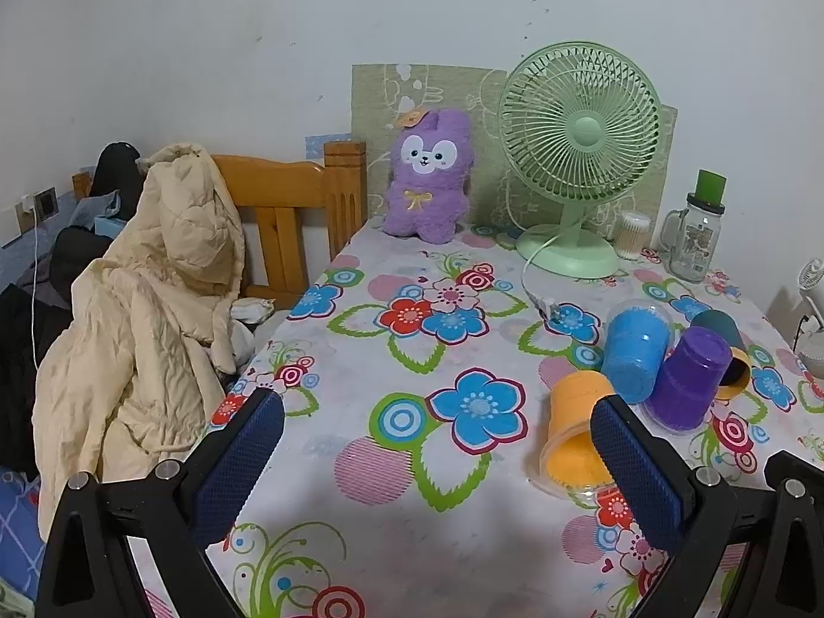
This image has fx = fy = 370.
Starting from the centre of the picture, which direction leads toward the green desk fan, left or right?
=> right
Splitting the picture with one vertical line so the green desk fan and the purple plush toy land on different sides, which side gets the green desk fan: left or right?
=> right
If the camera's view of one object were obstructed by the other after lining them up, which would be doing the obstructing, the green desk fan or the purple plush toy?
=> the green desk fan
